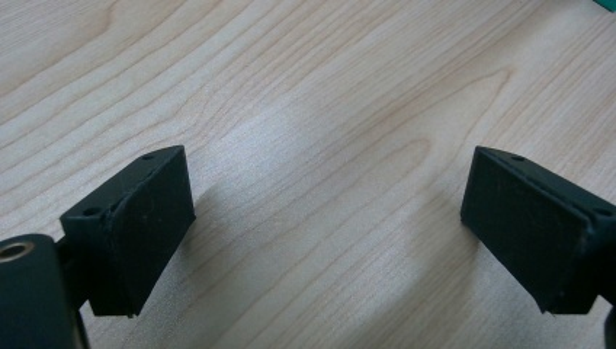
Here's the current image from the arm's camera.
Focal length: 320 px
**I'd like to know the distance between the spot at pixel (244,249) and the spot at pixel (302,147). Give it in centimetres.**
~3.8 centimetres.

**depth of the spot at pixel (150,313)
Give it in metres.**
~0.088 metres.

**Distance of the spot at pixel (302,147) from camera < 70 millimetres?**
No.

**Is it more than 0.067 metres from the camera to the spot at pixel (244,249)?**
Yes.

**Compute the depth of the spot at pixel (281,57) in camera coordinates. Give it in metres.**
~0.123 metres.

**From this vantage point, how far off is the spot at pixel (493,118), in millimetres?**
~113 millimetres.

